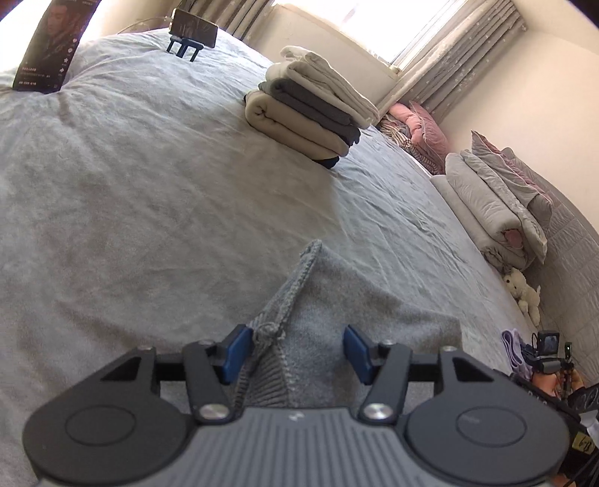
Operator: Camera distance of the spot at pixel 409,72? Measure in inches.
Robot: about 77.1 in
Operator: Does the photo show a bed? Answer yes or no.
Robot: yes
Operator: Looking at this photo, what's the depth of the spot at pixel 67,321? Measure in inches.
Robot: about 4.2 in
